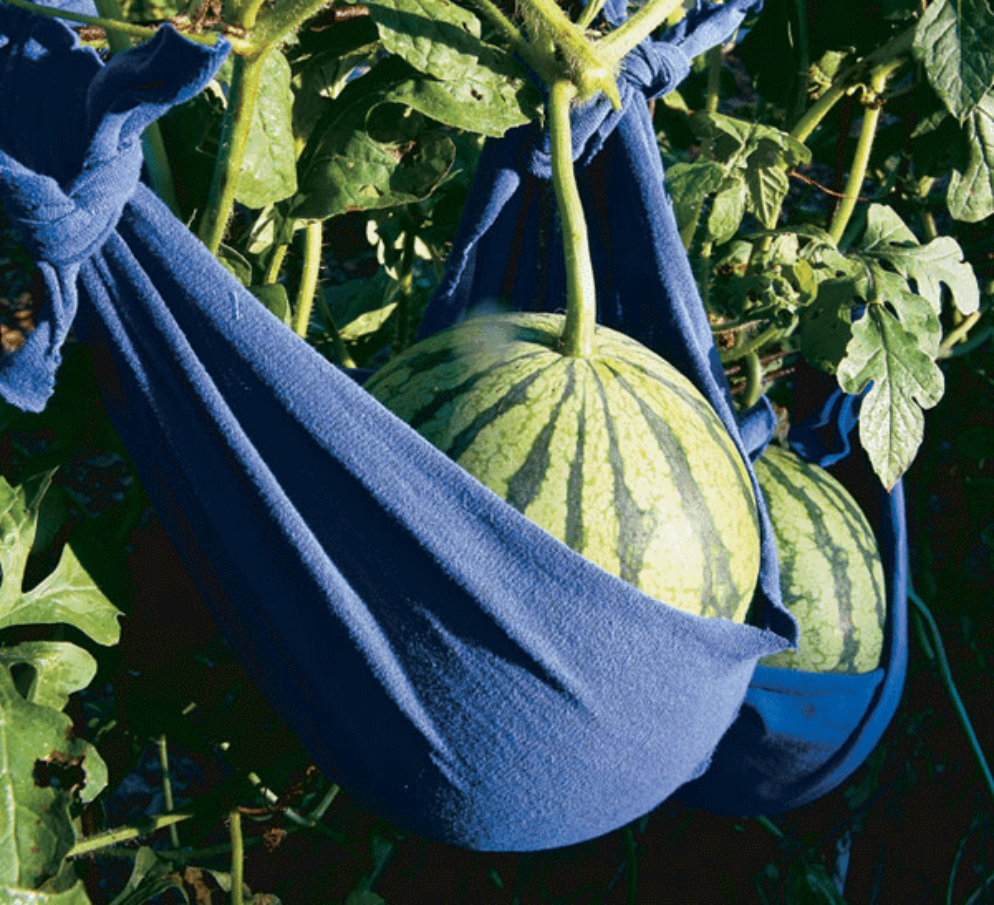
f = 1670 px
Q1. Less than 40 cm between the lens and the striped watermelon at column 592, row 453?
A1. nope

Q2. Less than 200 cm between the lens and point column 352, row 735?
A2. yep

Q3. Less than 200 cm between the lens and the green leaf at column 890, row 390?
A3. yep

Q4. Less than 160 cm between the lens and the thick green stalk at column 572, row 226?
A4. yep

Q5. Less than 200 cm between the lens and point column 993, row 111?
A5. yep

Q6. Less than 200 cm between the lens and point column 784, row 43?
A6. yep

